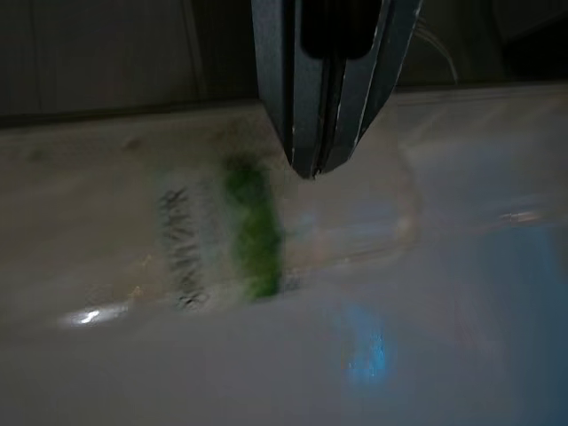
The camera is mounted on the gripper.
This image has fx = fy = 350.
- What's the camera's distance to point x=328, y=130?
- Maybe 0.083 meters.
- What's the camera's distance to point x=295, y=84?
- Maybe 0.072 meters.
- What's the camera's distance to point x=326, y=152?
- Maybe 0.089 meters.
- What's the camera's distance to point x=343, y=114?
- Maybe 0.077 meters.
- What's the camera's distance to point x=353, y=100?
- Maybe 0.074 meters.
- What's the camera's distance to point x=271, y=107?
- Maybe 0.078 meters.
